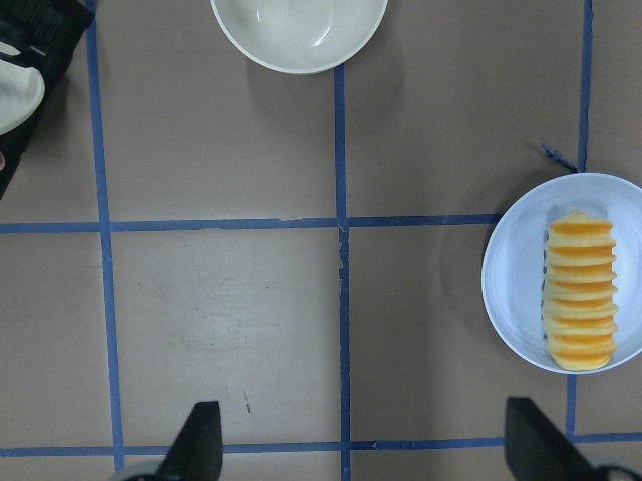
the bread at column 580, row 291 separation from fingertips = 36 centimetres
